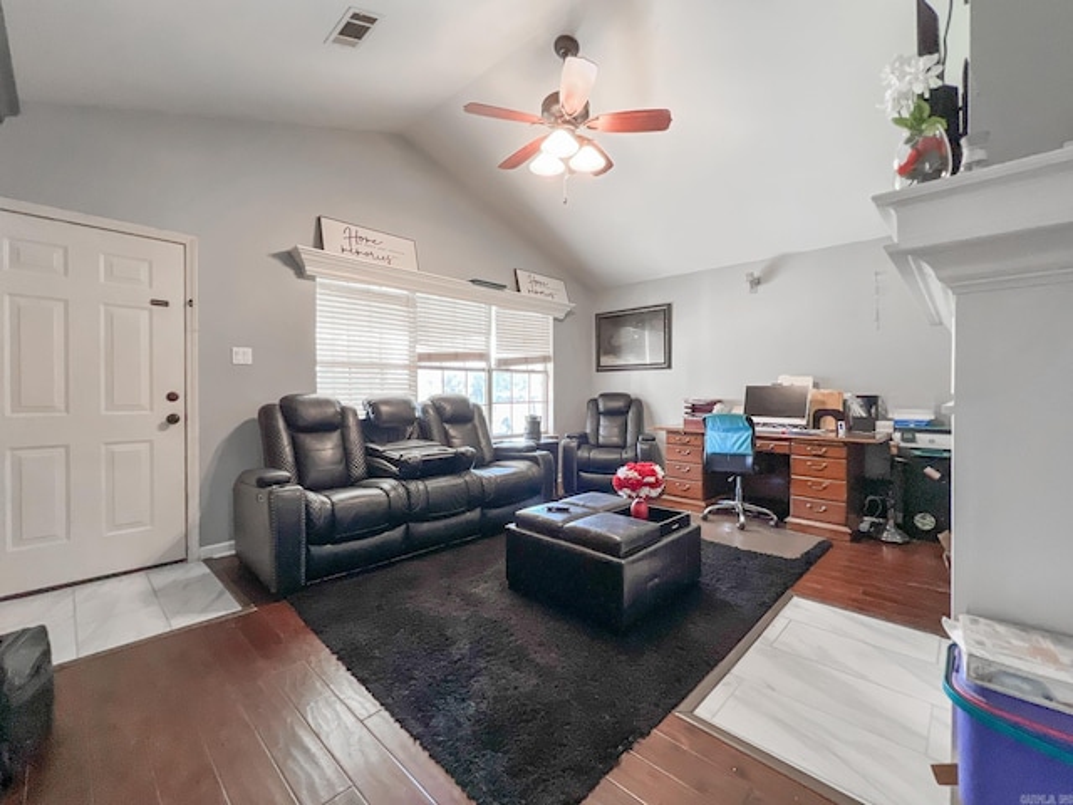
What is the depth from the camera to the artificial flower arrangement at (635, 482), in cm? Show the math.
Opposite edges: (611, 480), (665, 480)
True size parallel to the image plane ≈ 28.4 cm
Size in the image = 665 - 611 = 54 px
Focal length ≈ 450 px
Distance = focal length · true size / size in the image = 450 · 28.4 / 54 = 236.7 cm
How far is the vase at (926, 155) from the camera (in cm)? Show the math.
Opposite edges: (893, 165), (952, 151)
True size parallel to the image plane ≈ 13.4 cm
Size in the image = √((952 - 893)² + (165 - 151)²) = 61 px
Distance = focal length · true size / size in the image = 450 · 13.4 / 61 = 98.9 cm
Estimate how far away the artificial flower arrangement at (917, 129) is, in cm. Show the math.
Opposite edges: (909, 56), (924, 182)
True size parallel to the image plane ≈ 29.0 cm
Size in the image = √((924 - 909)² + (182 - 56)²) = 127 px
Distance = focal length · true size / size in the image = 450 · 29.0 / 127 = 102.8 cm
